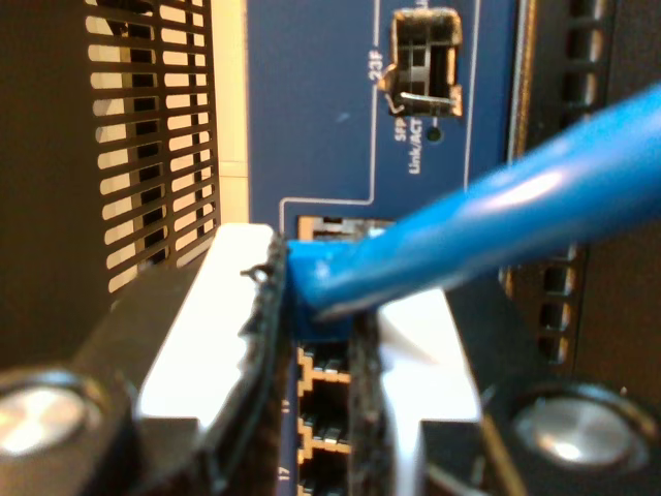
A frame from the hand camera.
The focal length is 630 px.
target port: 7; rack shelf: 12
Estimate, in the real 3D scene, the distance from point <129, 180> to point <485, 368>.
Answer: ~33.4 cm
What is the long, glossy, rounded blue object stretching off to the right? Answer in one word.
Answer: Cable
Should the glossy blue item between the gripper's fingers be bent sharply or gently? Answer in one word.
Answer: Gently
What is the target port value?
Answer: Port 7
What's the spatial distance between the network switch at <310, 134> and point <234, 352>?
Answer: ~4.5 cm
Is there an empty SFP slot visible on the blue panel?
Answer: Yes, there is.
